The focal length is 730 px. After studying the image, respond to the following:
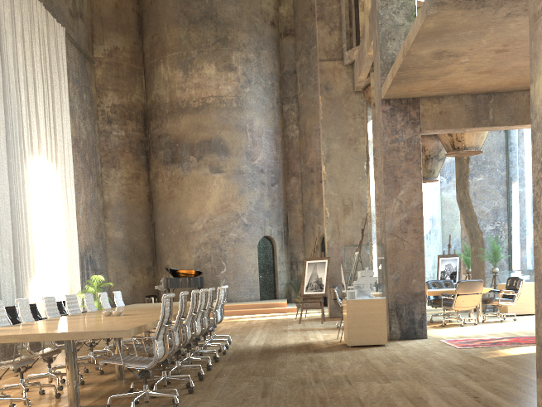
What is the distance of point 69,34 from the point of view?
23.6 m

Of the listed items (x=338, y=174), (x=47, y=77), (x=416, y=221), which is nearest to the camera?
(x=416, y=221)

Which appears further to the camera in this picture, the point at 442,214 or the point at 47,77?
the point at 442,214

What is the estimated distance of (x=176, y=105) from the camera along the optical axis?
26149mm

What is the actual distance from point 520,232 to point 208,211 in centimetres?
1277

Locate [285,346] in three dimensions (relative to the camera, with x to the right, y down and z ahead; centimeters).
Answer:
(25, 229, 1162)

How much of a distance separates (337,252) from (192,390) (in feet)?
39.5

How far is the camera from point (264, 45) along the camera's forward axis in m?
26.9

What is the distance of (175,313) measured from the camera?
820cm

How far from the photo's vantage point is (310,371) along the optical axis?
327 inches

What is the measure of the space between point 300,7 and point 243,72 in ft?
11.0

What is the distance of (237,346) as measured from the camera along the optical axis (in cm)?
1203

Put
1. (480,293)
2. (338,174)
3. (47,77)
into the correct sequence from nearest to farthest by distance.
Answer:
(480,293) < (338,174) < (47,77)

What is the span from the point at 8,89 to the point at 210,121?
9.45m

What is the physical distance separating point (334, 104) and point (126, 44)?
10.9m

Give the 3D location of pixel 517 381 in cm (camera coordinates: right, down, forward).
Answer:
(237, 170, 686)

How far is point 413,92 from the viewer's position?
463 inches

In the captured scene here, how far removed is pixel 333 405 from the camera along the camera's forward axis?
6013mm

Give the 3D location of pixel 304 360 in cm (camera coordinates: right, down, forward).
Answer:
(46, 206, 950)

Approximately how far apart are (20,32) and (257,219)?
10.4 metres

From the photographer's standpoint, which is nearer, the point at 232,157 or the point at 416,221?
the point at 416,221

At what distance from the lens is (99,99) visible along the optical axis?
26.3 meters

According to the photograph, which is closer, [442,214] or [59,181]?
[59,181]
